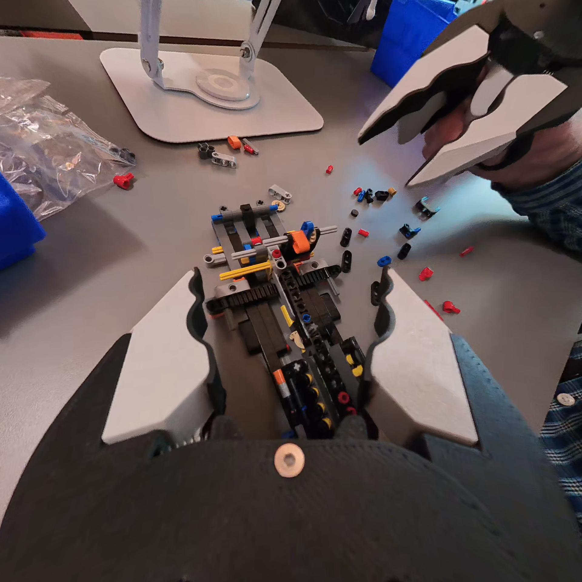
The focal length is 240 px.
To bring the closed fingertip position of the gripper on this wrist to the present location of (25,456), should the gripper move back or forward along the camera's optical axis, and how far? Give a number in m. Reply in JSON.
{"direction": "back", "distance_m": 0.039}

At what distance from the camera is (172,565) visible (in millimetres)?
37

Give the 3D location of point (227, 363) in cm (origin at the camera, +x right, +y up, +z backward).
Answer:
(-4.0, -4.6, -15.6)

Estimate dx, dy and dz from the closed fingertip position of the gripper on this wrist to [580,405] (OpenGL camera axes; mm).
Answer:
(241, -111, -52)

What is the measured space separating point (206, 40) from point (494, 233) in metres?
0.487

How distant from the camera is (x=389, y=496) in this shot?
0.044m

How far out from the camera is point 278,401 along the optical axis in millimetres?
153

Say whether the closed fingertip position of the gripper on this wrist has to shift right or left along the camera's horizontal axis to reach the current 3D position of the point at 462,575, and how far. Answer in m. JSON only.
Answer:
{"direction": "right", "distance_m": 0.025}

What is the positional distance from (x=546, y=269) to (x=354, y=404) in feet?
1.129

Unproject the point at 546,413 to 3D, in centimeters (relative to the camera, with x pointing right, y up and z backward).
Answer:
(21.3, -10.2, -20.4)

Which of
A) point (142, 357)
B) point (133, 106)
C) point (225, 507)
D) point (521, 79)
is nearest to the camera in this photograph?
point (225, 507)

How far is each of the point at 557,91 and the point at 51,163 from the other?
33.9 cm

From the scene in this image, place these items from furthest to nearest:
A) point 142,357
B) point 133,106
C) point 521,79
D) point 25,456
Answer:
point 133,106, point 521,79, point 25,456, point 142,357

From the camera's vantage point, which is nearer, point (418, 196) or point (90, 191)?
point (90, 191)

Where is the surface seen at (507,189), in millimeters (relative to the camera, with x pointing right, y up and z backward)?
(235, 110, -266)

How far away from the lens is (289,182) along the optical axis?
0.839ft

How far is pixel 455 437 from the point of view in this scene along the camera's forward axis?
0.186ft

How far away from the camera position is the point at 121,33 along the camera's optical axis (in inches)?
11.90

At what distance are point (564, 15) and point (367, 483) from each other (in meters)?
0.277

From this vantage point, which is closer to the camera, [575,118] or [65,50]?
[575,118]

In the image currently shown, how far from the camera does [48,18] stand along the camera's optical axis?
0.276m

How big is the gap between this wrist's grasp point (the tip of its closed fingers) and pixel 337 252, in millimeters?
89

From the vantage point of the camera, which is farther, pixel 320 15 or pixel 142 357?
pixel 320 15

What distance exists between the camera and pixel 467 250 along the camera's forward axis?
273 mm

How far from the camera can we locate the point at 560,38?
14.8 cm

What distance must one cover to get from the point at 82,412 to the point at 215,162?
235 millimetres

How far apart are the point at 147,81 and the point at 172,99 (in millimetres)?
34
